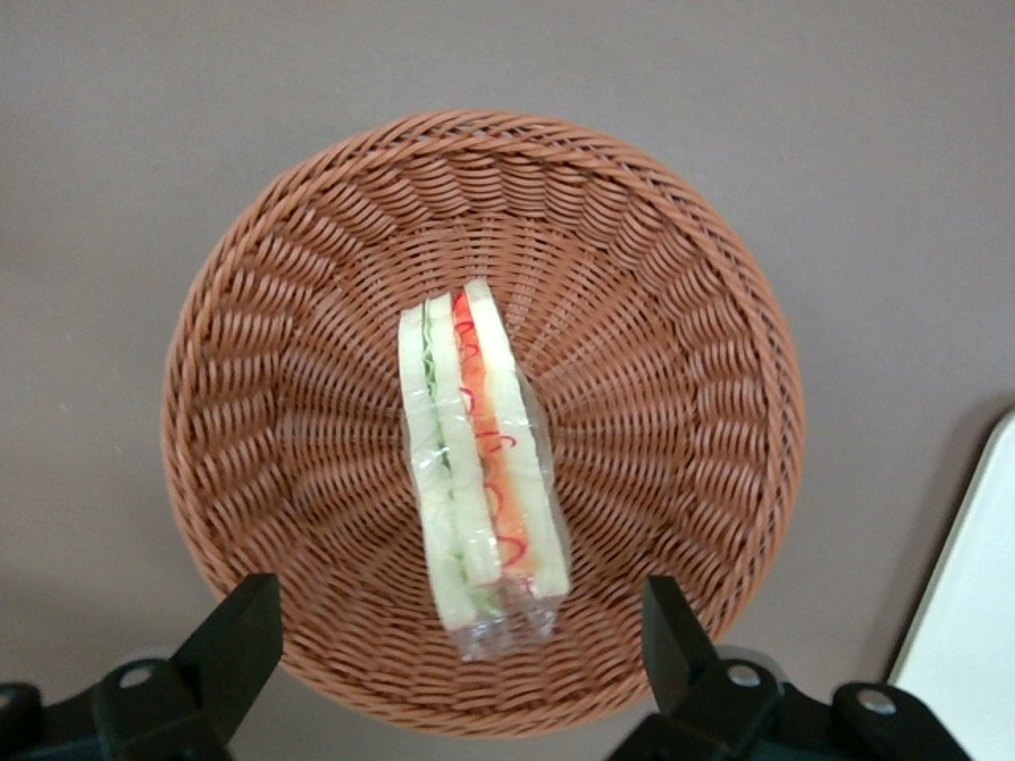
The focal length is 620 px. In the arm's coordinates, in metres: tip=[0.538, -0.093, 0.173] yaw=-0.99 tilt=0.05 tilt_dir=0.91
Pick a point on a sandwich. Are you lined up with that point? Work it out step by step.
Sandwich: at (479, 473)
Spot straight below the gripper: (480, 512)
Error right in the image ≈ -0.001 m
Error up in the image ≈ 0.011 m
Image right, in the arm's axes = (cos(yaw), sin(yaw)) = (cos(-0.99), sin(-0.99)) = (0.549, -0.836)
Image up, in the arm's axes = (-sin(yaw), cos(yaw)) = (0.836, 0.549)
Move = error right × image right + error up × image up = -0.001 × (0.549, -0.836) + 0.011 × (0.836, 0.549) = (0.009, 0.007) m
Goal = tip + move = (0.538, -0.093) + (0.009, 0.007) = (0.547, -0.086) m
Length of the move = √(0.009² + 0.007²) = 0.011 m
Lined up (within 0.02 m)? 0.011 < 0.02, so yes
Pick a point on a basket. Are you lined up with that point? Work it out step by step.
Basket: at (317, 316)
Spot straight below the gripper: (480, 512)
Error right in the image ≈ -0.088 m
Error up in the image ≈ 0.071 m
Image right, in the arm's axes = (cos(yaw), sin(yaw)) = (cos(-0.99), sin(-0.99)) = (0.549, -0.836)
Image up, in the arm's axes = (-sin(yaw), cos(yaw)) = (0.836, 0.549)
Move = error right × image right + error up × image up = -0.088 × (0.549, -0.836) + 0.071 × (0.836, 0.549) = (0.011, 0.113) m
Goal = tip + move = (0.538, -0.093) + (0.011, 0.113) = (0.549, 0.020) m
Length of the move = √(0.011² + 0.113²) = 0.114 m
Lined up (within 0.02 m)? 0.114 ≥ 0.02, so no
